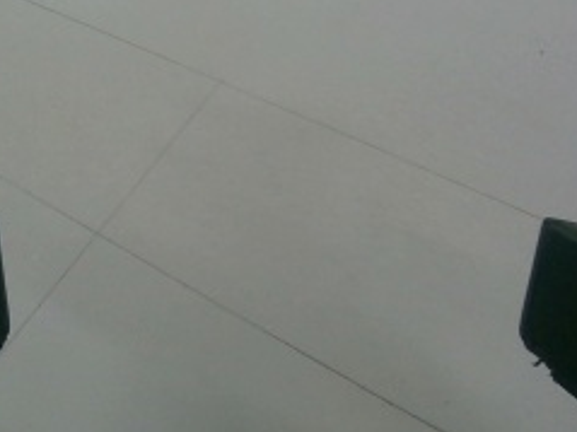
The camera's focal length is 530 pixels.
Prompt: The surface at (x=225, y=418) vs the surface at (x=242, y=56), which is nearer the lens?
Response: the surface at (x=225, y=418)

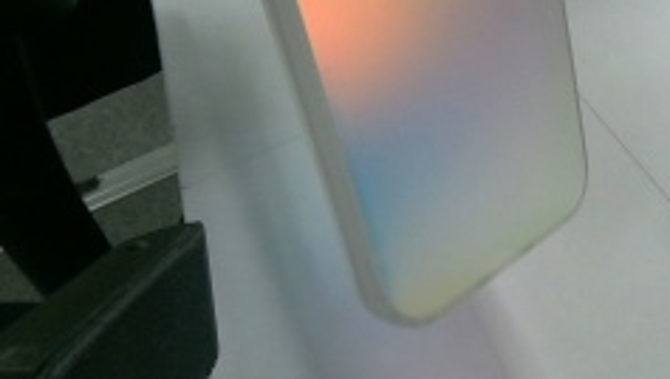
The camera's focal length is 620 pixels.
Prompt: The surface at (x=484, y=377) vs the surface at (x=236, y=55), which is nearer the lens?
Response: the surface at (x=484, y=377)

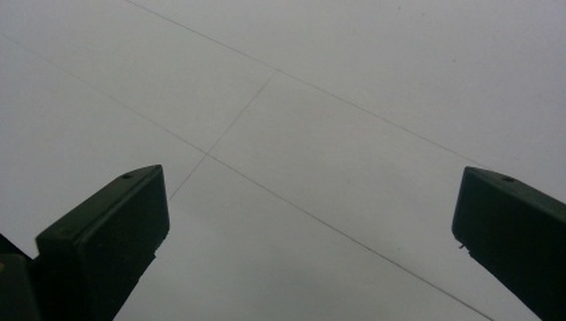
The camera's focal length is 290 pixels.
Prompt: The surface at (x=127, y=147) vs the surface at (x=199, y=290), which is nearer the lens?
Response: the surface at (x=199, y=290)

